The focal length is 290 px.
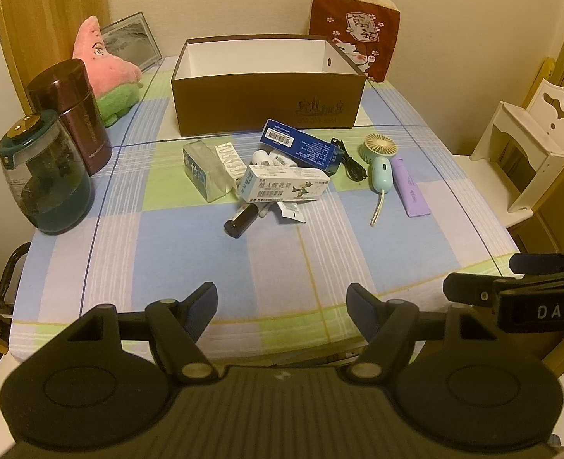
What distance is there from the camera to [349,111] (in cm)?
51.9

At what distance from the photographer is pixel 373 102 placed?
631mm

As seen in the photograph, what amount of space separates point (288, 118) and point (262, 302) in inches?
13.69

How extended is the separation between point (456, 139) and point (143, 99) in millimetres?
1444

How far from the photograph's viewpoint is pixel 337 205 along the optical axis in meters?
0.42

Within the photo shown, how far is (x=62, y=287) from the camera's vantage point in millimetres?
303

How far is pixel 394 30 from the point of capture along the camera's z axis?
22.27 inches

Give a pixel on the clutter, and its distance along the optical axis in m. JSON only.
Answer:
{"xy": [286, 181], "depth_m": 0.357}

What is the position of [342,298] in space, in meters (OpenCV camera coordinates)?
(0.071, 0.082, 0.333)

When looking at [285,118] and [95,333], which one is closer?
[95,333]

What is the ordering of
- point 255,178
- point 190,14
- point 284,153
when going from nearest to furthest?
point 255,178
point 284,153
point 190,14

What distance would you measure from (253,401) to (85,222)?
17.26 inches

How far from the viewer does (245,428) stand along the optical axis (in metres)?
0.04

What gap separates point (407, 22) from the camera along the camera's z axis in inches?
30.10

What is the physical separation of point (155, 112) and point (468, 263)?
2.170ft

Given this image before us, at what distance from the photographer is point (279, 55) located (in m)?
0.62

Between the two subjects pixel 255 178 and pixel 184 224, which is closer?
pixel 255 178

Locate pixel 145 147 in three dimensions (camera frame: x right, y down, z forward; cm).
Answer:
(-25.6, -15.1, 48.3)

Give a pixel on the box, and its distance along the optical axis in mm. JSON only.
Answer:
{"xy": [267, 103], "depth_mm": 478}
